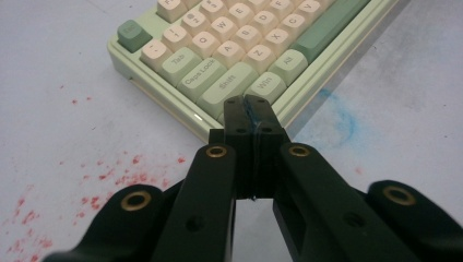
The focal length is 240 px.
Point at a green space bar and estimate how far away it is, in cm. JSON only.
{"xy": [312, 42], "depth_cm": 15.6}
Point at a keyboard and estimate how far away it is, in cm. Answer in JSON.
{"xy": [204, 51], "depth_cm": 16.2}
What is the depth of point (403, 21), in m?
0.193
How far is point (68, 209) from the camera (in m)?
0.151
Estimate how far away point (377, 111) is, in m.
0.159
